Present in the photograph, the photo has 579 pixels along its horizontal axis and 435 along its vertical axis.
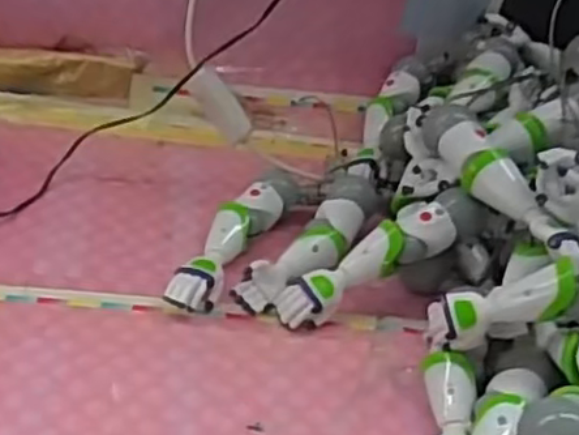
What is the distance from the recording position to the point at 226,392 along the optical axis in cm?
48.9

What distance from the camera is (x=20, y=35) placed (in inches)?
27.79

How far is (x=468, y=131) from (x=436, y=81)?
0.607 feet

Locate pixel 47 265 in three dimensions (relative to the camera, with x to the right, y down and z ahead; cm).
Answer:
(-16.1, 3.2, 55.6)

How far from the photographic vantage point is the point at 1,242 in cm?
56.7

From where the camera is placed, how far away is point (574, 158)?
1.627ft

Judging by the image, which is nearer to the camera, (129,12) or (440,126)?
(440,126)

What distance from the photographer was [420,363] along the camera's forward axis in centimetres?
52.0

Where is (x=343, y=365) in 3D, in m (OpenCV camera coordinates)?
(0.033, 0.090, 0.517)

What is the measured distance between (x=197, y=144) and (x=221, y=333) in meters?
0.222

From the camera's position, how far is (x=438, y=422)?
0.477 meters

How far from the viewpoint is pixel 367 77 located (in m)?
0.742

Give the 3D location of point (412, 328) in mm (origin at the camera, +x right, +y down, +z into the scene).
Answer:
(79, 71, 550)

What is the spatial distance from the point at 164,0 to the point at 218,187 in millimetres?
165

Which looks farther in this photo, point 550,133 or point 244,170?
point 244,170

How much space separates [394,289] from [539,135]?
13.9 cm

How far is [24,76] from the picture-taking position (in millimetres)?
699

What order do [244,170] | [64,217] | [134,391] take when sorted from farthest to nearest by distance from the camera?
1. [244,170]
2. [64,217]
3. [134,391]

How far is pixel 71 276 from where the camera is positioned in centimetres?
55.1

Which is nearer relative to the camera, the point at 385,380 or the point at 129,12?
the point at 385,380

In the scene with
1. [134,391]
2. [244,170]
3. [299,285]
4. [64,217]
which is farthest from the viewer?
[244,170]

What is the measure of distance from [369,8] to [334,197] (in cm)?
19.9

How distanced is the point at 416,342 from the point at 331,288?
6.5 centimetres
